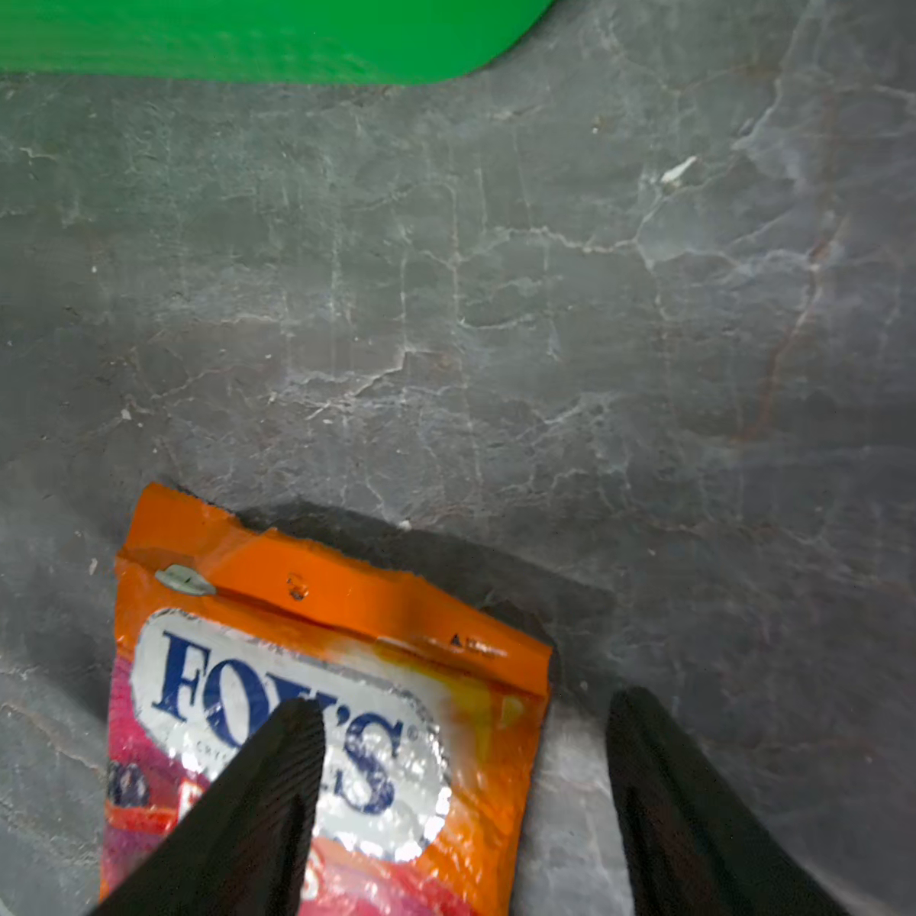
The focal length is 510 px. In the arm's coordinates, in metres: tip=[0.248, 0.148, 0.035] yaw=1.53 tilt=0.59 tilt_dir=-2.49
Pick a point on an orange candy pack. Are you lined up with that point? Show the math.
Orange candy pack: pixel (254, 621)
Going straight down, the gripper lands at: (491, 705)
Gap right in the image ≈ -0.057 m
Gap up in the image ≈ 0.011 m
Image right, in the arm's axes = (cos(yaw), sin(yaw)) = (cos(1.53), sin(1.53)) = (0.041, 0.999)
Image up, in the arm's axes = (-sin(yaw), cos(yaw)) = (-0.999, 0.041)
Move = gap right × image right + gap up × image up = -0.057 × (0.041, 0.999) + 0.011 × (-0.999, 0.041) = (-0.013, -0.056) m
Target = tip + move = (0.248, 0.148) + (-0.013, -0.056) = (0.235, 0.092) m
Length of the move = √((-0.013)² + (-0.056)²) = 0.057 m
Lined up (within 0.02 m)? 0.057 ≥ 0.02, so no
